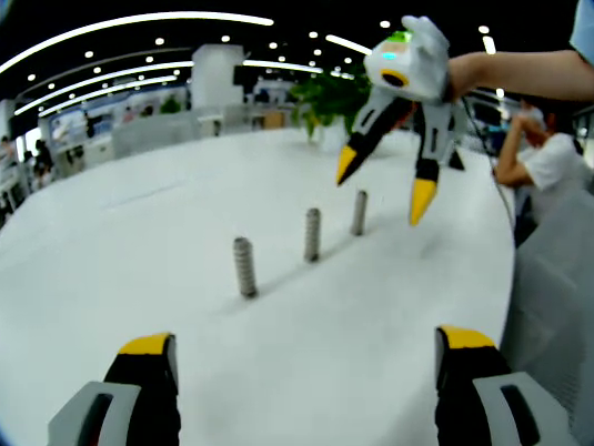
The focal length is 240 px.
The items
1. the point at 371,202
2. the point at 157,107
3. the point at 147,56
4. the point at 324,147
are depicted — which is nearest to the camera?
the point at 371,202

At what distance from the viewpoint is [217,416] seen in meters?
0.104

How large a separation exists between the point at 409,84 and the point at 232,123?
3196 millimetres

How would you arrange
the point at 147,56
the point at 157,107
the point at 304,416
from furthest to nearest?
the point at 157,107 → the point at 147,56 → the point at 304,416

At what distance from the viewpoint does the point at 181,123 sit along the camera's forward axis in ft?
3.091

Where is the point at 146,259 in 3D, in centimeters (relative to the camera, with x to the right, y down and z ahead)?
(-18.1, 4.3, 23.9)

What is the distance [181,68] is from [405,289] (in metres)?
6.629

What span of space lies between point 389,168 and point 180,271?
570 millimetres

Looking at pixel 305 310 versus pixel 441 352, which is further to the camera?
pixel 305 310

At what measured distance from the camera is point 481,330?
15.1 centimetres

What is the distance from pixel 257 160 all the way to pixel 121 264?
0.468 metres

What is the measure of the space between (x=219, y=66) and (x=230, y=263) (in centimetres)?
536.5

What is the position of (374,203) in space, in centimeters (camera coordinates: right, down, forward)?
(13.2, -3.3, 38.6)

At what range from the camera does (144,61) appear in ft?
12.359

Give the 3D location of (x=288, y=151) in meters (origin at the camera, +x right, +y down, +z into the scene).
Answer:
(-0.029, -0.229, 0.729)

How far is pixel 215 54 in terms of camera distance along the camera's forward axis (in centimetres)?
392.0

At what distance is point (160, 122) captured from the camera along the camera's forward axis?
878 millimetres

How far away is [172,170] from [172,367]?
592 millimetres

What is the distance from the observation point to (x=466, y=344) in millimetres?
70

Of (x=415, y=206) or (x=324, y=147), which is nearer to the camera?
(x=415, y=206)

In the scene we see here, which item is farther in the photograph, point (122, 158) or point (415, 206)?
point (122, 158)

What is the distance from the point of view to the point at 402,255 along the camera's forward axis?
0.844ft

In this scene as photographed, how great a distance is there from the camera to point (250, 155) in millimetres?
671
